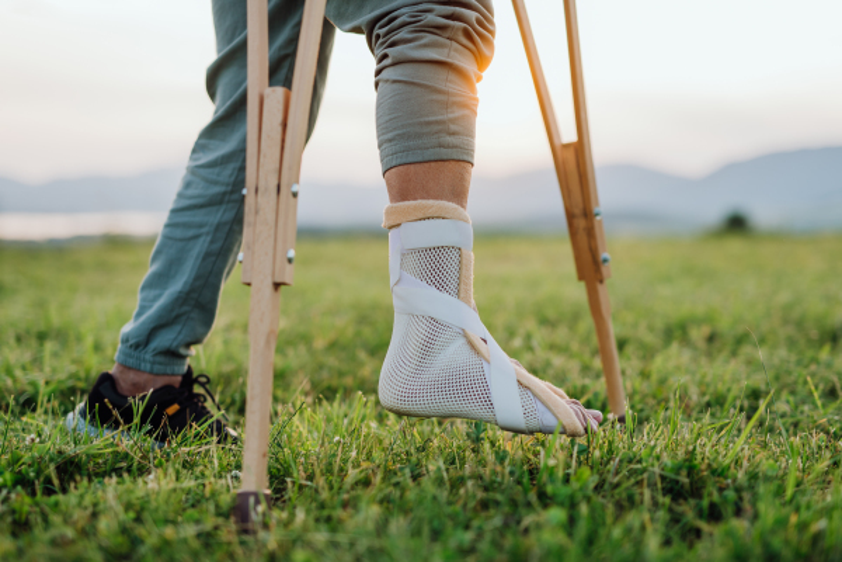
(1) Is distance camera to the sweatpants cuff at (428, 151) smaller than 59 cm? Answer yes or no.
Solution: no
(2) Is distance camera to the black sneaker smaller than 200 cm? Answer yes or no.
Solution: yes
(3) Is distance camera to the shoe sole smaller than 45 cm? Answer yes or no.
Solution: no
